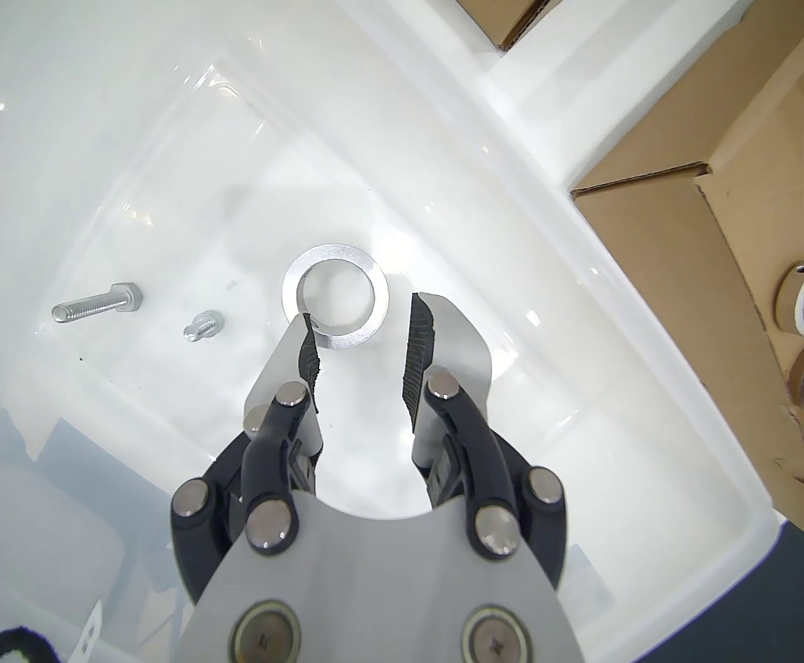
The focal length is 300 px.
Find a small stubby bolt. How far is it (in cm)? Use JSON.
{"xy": [204, 326], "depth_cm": 14.6}
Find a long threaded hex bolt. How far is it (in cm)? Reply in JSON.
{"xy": [98, 303], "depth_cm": 12.8}
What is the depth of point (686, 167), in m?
0.088
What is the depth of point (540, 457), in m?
0.194
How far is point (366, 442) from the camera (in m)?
0.180
